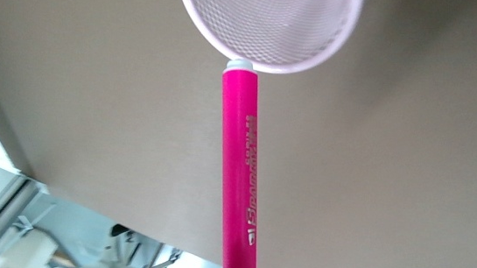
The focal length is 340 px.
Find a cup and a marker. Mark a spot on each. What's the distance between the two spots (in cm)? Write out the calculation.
Cup: pixel (271, 17), depth ≈ 20.5 cm
Marker: pixel (241, 179), depth ≈ 13.8 cm
Gap in the image plane ≈ 10.1 cm
Depth gap = 20.5 − 13.8 = 6.7 cm
Straight-line distance = √(gap in the image plane² + depth gap²) = √(10.1² + 6.7²) = 12.1 cm
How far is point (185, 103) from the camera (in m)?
0.361
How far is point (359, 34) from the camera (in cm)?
24.6
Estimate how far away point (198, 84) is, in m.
0.332
